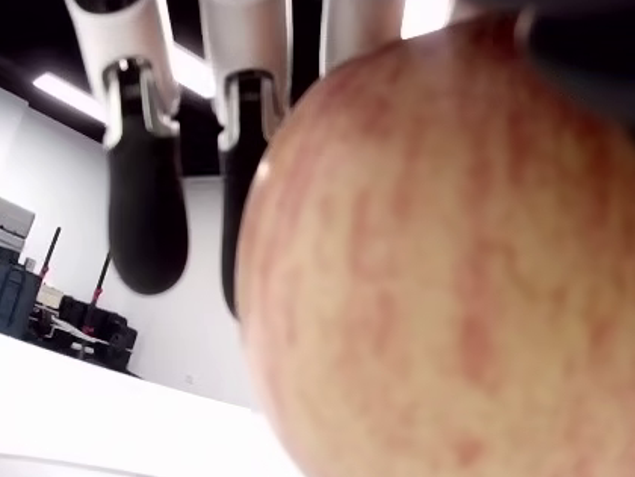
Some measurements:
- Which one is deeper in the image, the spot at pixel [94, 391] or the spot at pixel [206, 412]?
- The spot at pixel [206, 412]
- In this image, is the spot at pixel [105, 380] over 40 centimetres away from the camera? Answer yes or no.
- Yes
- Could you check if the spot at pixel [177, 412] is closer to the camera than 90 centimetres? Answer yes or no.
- Yes
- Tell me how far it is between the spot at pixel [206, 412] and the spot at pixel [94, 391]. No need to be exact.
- 18 centimetres
